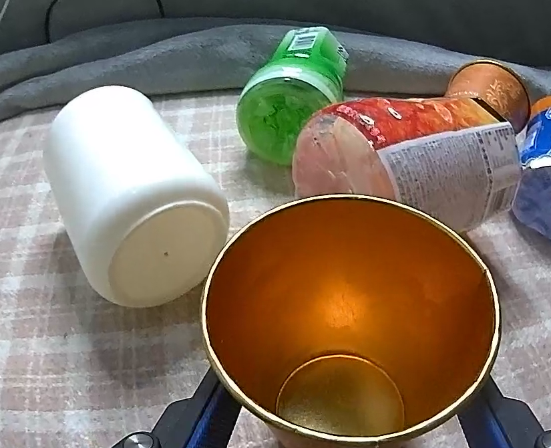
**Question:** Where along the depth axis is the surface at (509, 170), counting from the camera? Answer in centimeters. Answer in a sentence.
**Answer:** The distance between the camera and the surface at (509, 170) comes out to 18.4 cm.

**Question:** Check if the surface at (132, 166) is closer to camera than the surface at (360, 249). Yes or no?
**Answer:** No.

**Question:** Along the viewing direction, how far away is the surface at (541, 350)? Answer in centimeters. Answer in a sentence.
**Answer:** The camera is separated from the surface at (541, 350) by 17.3 cm.

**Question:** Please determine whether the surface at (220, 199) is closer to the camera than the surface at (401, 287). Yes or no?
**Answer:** No.

